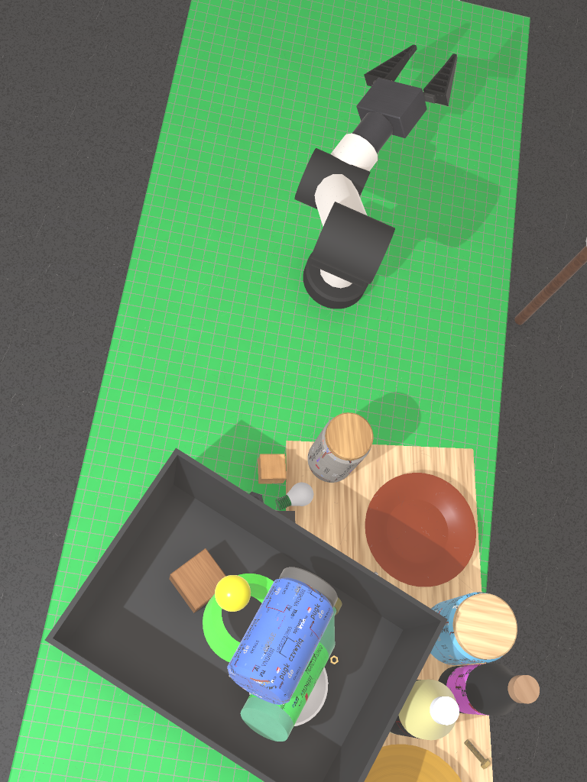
Q: In this picture, how far from the camera is the jar at pixel [475, 629]?
A) 253.7 cm B) 167.2 cm C) 110.1 cm
A: C) 110.1 cm
Q: Report the depth value at the block at pixel [197, 580].
A) 114.8 cm B) 70.5 cm
A: A) 114.8 cm
Q: How far away from the viewer does the ball at pixel [232, 592] sit?
A) 297.8 cm B) 105.8 cm C) 63.1 cm D) 177.5 cm
A: B) 105.8 cm
Q: For this image, determine the depth of the surface at [524, 634].
A) 369.3 cm B) 220.4 cm
A: B) 220.4 cm
